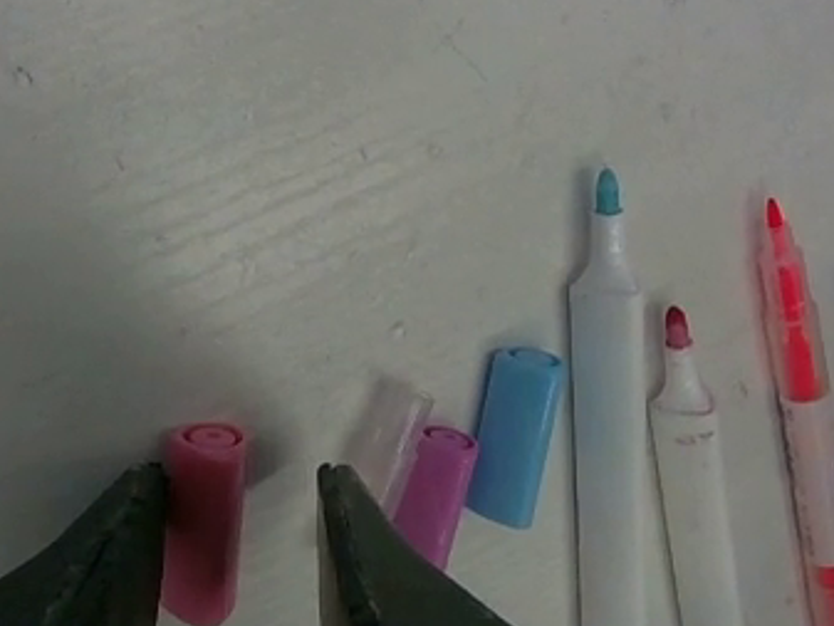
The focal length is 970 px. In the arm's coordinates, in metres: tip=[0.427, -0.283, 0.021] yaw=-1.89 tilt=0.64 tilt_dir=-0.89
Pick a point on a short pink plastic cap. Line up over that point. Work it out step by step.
Short pink plastic cap: at (204, 528)
Spot straight below the gripper: (251, 468)
Error right in the picture ≈ -0.009 m
Error up in the picture ≈ -0.007 m
Picture right, in the arm's axes = (cos(yaw), sin(yaw)) = (cos(-1.89), sin(-1.89)) = (-0.314, -0.949)
Picture up, in the arm's axes = (-sin(yaw), cos(yaw)) = (0.949, -0.314)
Move = error right · picture right + error up · picture up = -0.009 · (-0.314, -0.949) + (-0.007) · (0.949, -0.314) = (-0.004, 0.011) m
Goal = tip + move = (0.427, -0.283) + (-0.004, 0.011) = (0.423, -0.272) m
Length of the move = √((-0.004)² + 0.011²) = 0.012 m
Lined up to begin with (within 0.02 m)? 0.012 < 0.02, so yes
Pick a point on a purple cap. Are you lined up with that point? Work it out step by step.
Purple cap: at (436, 496)
Spot straight below the gripper: (251, 468)
Error right in the picture ≈ 0.033 m
Error up in the picture ≈ -0.012 m
Picture right, in the arm's axes = (cos(yaw), sin(yaw)) = (cos(-1.89), sin(-1.89)) = (-0.314, -0.949)
Picture up, in the arm's axes = (-sin(yaw), cos(yaw)) = (0.949, -0.314)
Move = error right · picture right + error up · picture up = 0.033 · (-0.314, -0.949) + (-0.012) · (0.949, -0.314) = (-0.022, -0.028) m
Goal = tip + move = (0.427, -0.283) + (-0.022, -0.028) = (0.405, -0.311) m
Length of the move = √((-0.022)² + (-0.028)²) = 0.036 m
Lined up (within 0.02 m)? 0.036 ≥ 0.02, so no
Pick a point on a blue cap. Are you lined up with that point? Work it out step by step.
Blue cap: at (513, 436)
Spot straight below the gripper: (251, 468)
Error right in the picture ≈ 0.049 m
Error up in the picture ≈ -0.004 m
Picture right, in the arm's axes = (cos(yaw), sin(yaw)) = (cos(-1.89), sin(-1.89)) = (-0.314, -0.949)
Picture up, in the arm's axes = (-sin(yaw), cos(yaw)) = (0.949, -0.314)
Move = error right · picture right + error up · picture up = 0.049 · (-0.314, -0.949) + (-0.004) · (0.949, -0.314) = (-0.019, -0.045) m
Goal = tip + move = (0.427, -0.283) + (-0.019, -0.045) = (0.408, -0.328) m
Length of the move = √((-0.019)² + (-0.045)²) = 0.049 m
Lined up (within 0.02 m)? 0.049 ≥ 0.02, so no
